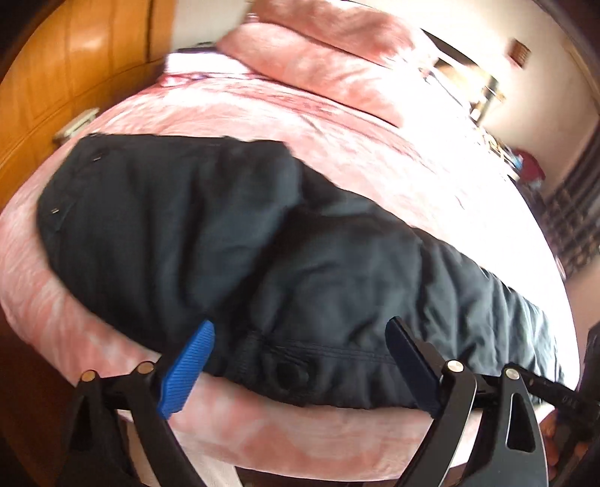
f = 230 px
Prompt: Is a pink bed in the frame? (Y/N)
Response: Y

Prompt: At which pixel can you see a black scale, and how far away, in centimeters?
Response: I can't answer that: there isn't a black scale in the photo.

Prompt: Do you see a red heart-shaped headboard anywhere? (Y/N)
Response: N

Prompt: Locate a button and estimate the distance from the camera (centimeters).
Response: <291, 373>, 13.7 centimeters

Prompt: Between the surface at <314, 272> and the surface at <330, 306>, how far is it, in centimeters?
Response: around 2.9 centimeters

